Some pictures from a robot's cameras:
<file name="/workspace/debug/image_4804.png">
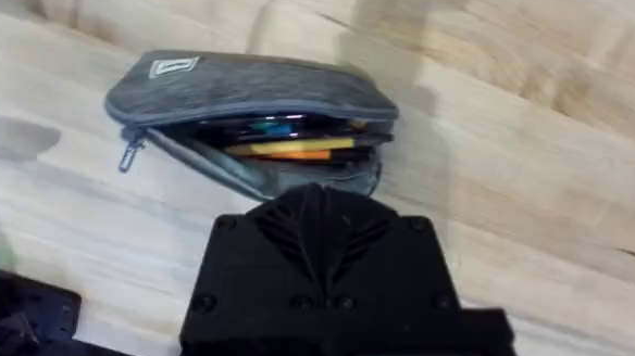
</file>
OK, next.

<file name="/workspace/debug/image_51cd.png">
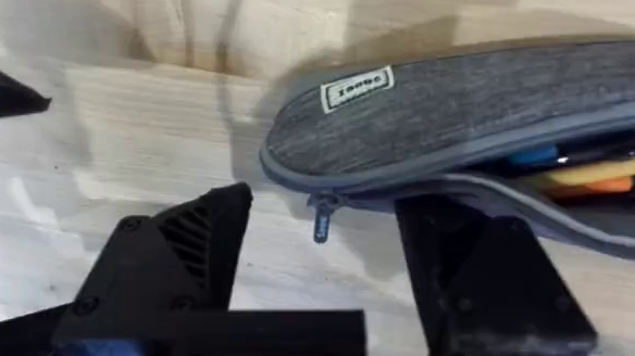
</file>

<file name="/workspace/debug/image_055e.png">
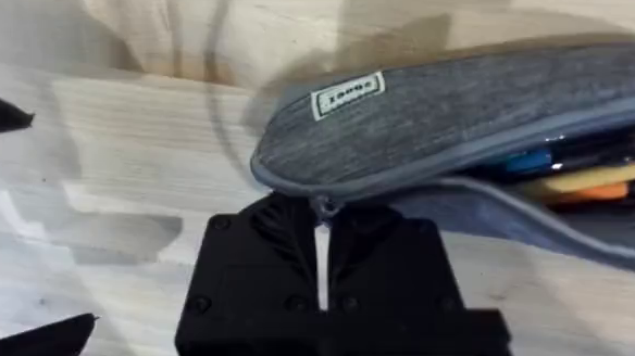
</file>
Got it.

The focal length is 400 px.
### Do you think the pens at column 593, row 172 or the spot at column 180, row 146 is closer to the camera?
the pens at column 593, row 172

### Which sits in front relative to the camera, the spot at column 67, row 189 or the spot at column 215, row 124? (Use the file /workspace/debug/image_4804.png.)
the spot at column 215, row 124

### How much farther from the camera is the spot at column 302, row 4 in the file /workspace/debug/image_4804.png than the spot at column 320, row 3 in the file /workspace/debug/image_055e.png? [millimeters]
118 millimetres

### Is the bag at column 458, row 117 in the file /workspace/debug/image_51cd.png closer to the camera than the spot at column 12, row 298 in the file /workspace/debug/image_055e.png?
yes

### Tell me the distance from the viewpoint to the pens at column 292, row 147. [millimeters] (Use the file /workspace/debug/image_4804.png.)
approximately 340 millimetres

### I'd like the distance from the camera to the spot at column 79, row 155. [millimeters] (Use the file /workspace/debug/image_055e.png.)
approximately 269 millimetres

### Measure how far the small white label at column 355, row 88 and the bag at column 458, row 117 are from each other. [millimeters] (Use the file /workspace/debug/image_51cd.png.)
approximately 58 millimetres

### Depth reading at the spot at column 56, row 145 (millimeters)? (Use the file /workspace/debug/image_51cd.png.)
approximately 278 millimetres

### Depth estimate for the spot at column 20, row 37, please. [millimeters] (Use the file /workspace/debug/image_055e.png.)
approximately 241 millimetres

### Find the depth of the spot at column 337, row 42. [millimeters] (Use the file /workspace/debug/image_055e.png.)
approximately 224 millimetres

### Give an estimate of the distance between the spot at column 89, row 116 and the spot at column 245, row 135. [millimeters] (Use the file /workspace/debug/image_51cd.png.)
approximately 108 millimetres

